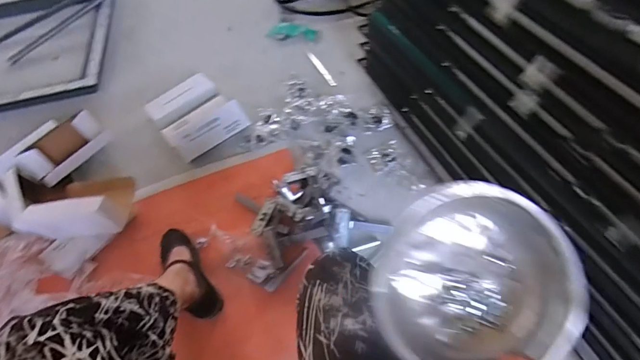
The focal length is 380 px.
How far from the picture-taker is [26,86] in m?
1.41

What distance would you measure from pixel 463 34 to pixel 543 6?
19.9 centimetres

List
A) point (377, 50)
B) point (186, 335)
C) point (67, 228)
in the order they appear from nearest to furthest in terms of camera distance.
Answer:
point (186, 335), point (67, 228), point (377, 50)

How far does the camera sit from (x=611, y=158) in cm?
59.7

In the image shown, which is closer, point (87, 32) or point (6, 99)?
point (6, 99)

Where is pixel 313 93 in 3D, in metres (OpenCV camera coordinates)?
(-0.020, -0.288, 1.255)

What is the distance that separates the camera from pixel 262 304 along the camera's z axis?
2.838 ft

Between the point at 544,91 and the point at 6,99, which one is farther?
the point at 6,99

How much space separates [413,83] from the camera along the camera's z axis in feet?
3.32

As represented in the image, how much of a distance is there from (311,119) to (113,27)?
3.191 ft

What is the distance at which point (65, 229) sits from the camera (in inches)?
36.86

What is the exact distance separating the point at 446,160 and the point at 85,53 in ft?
4.47

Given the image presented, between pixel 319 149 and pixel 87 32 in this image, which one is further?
pixel 87 32

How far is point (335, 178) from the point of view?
3.474 feet

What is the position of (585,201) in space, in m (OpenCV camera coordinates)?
(0.467, 0.039, 0.663)

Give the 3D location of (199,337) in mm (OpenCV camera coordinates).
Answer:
(-265, 347, 829)

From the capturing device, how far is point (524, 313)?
37.0 cm

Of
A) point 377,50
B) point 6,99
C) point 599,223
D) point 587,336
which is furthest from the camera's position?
point 6,99

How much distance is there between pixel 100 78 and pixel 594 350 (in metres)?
1.61

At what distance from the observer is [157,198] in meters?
1.04

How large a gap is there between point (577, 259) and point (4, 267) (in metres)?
1.09

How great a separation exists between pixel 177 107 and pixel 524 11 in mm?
1009

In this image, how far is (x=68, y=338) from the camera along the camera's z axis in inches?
15.88
